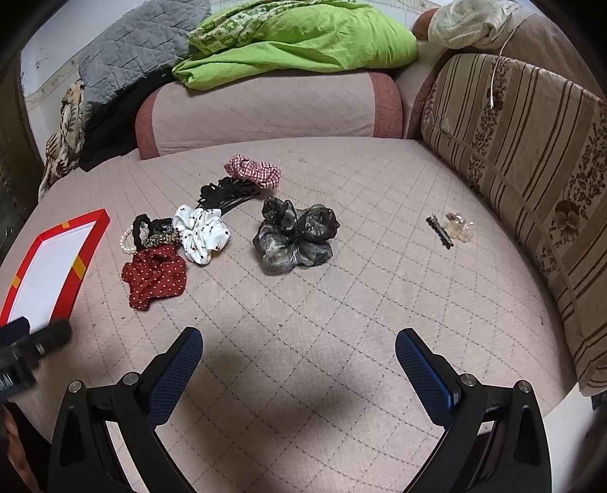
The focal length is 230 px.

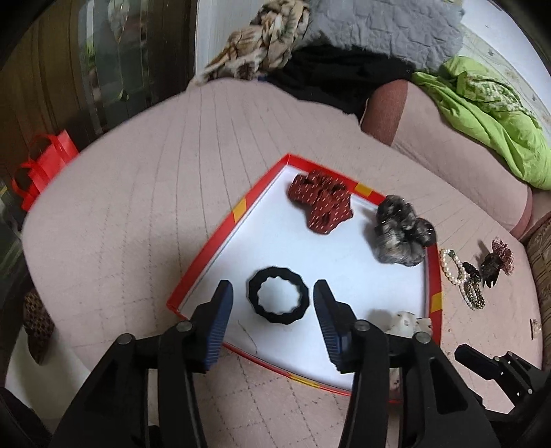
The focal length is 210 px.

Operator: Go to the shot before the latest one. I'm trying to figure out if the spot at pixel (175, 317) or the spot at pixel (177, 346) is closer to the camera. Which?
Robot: the spot at pixel (177, 346)
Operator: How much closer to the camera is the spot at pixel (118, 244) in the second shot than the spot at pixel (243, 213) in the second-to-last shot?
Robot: 4.7 inches
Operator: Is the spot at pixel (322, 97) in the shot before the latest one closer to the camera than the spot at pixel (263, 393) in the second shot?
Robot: no
